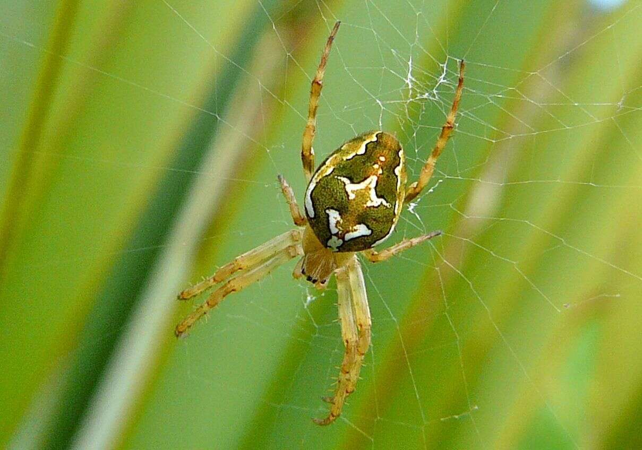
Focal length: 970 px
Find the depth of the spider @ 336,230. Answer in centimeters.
6.1 cm

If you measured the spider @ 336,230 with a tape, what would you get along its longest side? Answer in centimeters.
2.4 cm

